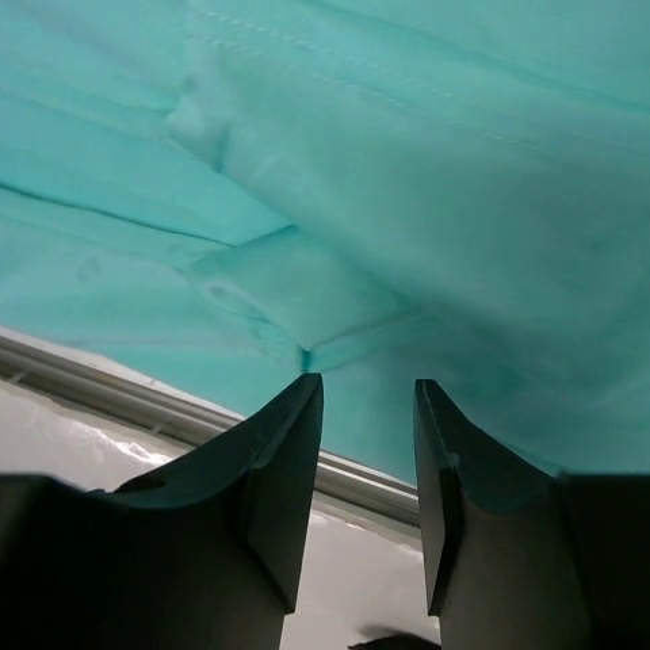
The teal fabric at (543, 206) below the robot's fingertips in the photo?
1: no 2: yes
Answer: 1
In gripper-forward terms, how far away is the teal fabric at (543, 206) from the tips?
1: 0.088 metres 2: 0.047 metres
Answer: 2
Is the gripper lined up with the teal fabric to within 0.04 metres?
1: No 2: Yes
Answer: 1
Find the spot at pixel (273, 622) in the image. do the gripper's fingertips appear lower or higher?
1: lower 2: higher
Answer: 2
